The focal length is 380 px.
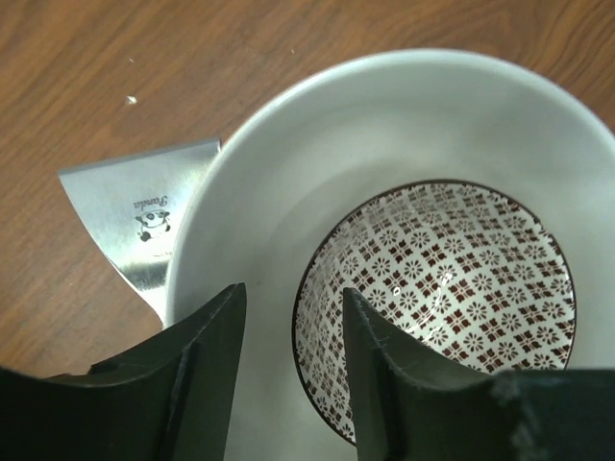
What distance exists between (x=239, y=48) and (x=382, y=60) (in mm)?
111

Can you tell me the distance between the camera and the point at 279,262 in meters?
0.192

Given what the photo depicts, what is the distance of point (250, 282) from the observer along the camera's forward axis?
179mm

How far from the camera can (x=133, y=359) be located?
0.077m

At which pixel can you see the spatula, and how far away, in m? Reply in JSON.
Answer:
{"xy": [135, 220], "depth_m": 0.206}

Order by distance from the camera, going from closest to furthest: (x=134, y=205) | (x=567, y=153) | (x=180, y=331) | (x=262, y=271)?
1. (x=180, y=331)
2. (x=567, y=153)
3. (x=262, y=271)
4. (x=134, y=205)

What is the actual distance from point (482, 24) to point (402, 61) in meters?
0.126

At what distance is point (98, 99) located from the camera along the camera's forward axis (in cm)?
20.1

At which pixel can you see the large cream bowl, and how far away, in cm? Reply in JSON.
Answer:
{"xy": [269, 173], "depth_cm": 15.3}

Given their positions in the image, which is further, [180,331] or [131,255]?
[131,255]

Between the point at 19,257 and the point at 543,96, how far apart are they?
0.263 meters

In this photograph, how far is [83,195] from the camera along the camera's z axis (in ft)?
0.669

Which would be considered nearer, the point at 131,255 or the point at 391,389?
the point at 391,389

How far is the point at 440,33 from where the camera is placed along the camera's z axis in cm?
20.9

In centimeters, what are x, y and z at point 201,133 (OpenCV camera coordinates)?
(-6.2, -5.5, 20.6)

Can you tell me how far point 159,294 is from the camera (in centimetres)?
20.9

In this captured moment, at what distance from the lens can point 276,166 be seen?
15.3 cm

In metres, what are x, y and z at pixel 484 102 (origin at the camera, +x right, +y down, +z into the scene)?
(0.064, -0.049, 0.138)

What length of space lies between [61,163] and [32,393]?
0.204 meters

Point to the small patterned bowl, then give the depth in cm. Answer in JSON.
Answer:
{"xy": [441, 298], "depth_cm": 19.0}
